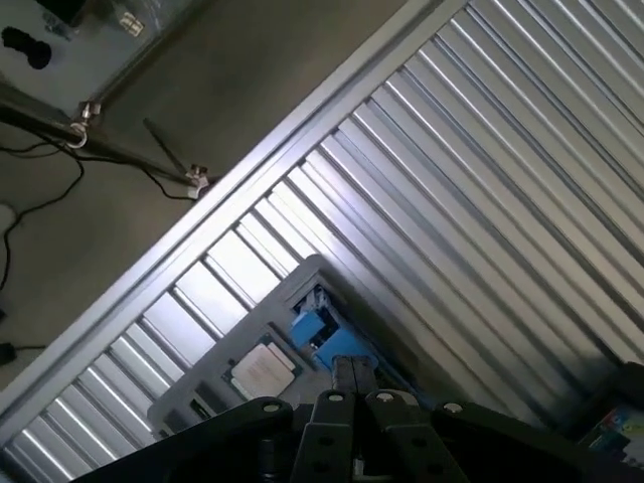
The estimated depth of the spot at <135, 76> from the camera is 117 centimeters.
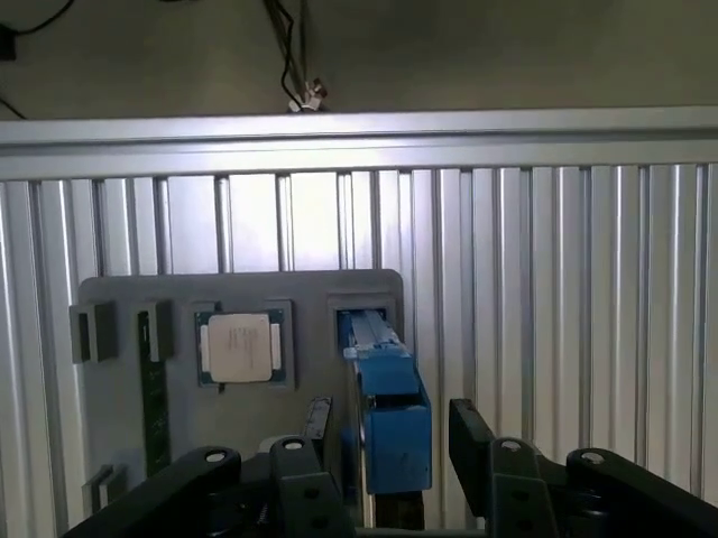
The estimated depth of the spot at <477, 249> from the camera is 29 centimeters.
